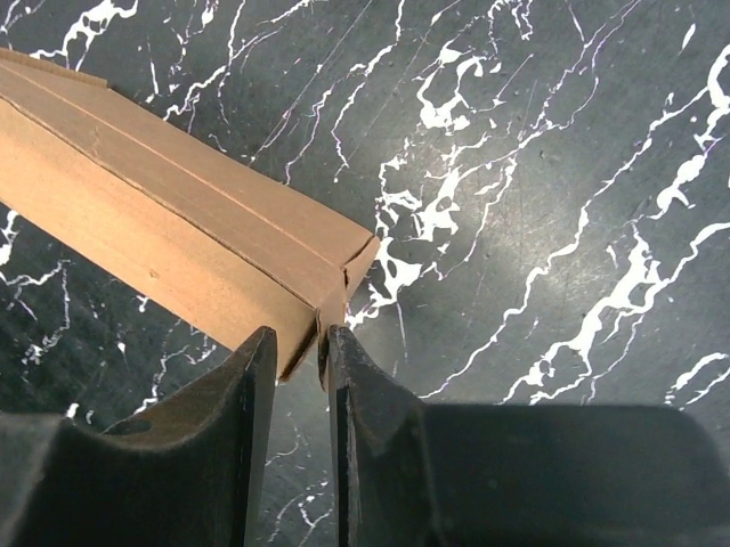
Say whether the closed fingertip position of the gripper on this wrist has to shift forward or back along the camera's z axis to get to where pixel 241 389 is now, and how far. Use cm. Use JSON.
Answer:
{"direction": "back", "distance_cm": 5.1}

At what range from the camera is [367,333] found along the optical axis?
0.273 metres

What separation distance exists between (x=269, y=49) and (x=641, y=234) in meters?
0.212

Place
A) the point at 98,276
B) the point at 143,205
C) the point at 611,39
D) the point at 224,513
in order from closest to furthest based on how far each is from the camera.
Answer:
the point at 224,513, the point at 143,205, the point at 611,39, the point at 98,276

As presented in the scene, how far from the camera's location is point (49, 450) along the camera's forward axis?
34mm

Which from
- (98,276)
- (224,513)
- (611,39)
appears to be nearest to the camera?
(224,513)

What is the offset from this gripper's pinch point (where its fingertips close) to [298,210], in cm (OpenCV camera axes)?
(-1.1, -4.8, 8.0)

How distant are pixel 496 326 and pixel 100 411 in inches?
9.64

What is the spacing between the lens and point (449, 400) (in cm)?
27.3

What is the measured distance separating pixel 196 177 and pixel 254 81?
94mm

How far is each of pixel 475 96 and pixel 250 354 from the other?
19.4cm

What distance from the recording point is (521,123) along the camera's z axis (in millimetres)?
253

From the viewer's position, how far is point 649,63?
24.4 cm

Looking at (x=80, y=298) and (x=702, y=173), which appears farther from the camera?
(x=80, y=298)

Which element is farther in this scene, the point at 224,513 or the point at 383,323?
the point at 383,323

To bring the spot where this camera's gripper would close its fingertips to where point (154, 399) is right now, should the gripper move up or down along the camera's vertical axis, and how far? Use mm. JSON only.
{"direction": "down", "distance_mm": 58}

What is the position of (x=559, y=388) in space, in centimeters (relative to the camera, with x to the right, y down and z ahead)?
(10.1, 6.0, 26.6)

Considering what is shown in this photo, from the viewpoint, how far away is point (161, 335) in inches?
11.29

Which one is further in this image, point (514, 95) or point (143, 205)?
point (514, 95)

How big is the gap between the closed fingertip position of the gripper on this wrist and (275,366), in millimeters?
16

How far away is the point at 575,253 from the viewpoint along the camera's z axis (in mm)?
257

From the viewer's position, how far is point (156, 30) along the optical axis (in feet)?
0.872

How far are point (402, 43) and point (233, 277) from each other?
156 mm

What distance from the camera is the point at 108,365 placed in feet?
0.961

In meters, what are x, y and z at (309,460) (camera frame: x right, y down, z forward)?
(-0.033, 0.110, 0.286)

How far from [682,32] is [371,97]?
146 mm

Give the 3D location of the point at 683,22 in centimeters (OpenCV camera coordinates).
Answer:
(14.7, -11.6, 24.0)
